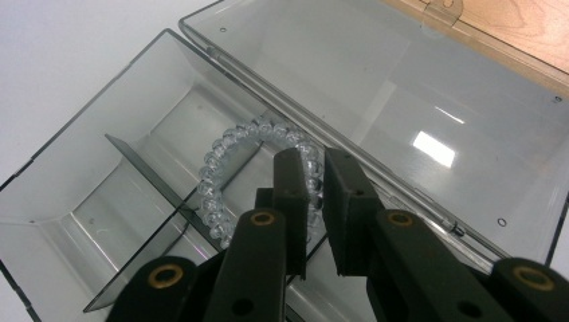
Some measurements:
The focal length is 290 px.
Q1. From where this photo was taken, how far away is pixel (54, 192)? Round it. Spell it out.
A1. Fifteen centimetres

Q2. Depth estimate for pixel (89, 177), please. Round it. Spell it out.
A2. Sixteen centimetres

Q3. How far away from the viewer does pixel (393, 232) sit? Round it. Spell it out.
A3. Seven centimetres

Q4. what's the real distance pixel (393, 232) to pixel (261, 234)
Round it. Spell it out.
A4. Three centimetres

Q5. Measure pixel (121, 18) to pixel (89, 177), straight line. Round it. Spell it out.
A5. Twelve centimetres

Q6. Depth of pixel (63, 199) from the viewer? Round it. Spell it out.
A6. Sixteen centimetres

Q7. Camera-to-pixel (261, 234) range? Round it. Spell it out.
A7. Seven centimetres

